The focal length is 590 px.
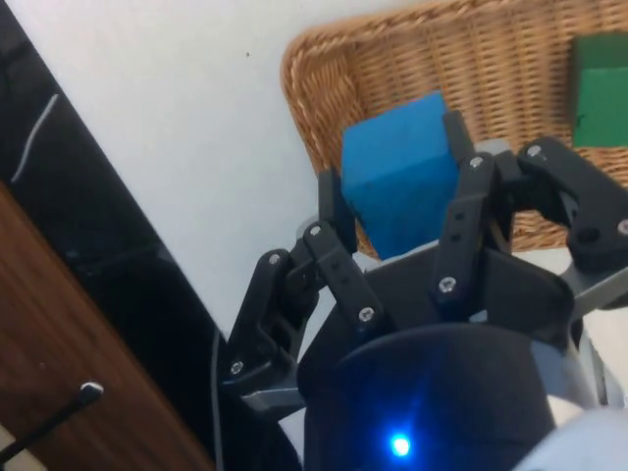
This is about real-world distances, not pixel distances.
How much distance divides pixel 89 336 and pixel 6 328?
5.26 inches

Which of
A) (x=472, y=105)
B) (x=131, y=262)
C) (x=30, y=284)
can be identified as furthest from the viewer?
(x=131, y=262)

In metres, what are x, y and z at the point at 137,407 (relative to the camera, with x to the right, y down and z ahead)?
(-0.268, 0.243, 0.903)

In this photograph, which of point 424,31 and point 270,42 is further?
point 270,42

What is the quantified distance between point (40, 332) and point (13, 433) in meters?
0.329

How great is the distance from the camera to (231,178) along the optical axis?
0.527m

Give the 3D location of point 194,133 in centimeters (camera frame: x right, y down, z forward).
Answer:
(-10.3, -9.5, 50.7)

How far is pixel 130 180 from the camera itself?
55.9 cm

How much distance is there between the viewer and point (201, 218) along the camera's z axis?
56.7cm

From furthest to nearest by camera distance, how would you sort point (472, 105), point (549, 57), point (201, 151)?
point (201, 151)
point (472, 105)
point (549, 57)

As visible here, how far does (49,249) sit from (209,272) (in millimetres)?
245

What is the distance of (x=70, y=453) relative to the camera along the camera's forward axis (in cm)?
105.1

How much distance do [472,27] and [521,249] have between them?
15.6cm

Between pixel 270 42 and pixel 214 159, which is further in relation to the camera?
pixel 214 159

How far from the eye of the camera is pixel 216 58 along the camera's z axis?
1.498 ft

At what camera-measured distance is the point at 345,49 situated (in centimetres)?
39.8

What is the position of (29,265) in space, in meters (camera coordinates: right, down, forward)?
(-0.354, 0.024, 0.745)

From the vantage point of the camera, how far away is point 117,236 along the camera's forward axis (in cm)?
99.6

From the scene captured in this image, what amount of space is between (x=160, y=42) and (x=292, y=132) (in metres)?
0.121

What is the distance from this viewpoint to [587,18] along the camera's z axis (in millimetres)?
363

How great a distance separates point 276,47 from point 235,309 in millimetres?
300

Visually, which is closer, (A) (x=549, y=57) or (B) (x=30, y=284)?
(A) (x=549, y=57)

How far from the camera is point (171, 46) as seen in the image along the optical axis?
0.460 metres
